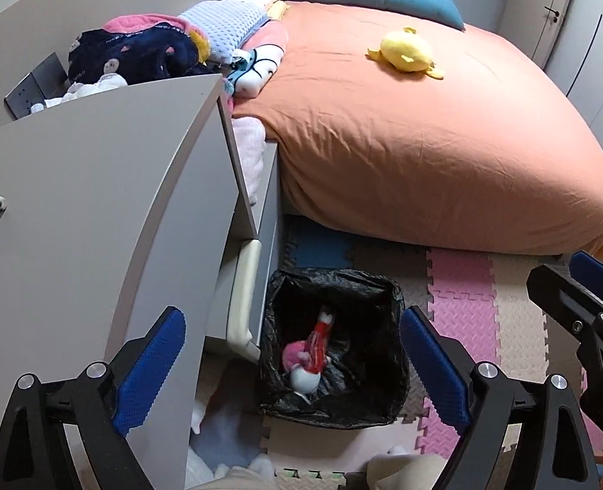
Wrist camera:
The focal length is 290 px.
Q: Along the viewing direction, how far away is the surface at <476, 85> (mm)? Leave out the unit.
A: 779
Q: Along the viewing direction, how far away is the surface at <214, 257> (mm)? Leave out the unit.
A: 306
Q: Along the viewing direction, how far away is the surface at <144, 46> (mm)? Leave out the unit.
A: 352
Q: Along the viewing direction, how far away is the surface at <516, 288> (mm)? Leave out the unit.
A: 890
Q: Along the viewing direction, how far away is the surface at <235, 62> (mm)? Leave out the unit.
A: 614
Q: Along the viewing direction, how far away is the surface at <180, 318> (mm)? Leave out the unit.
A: 104
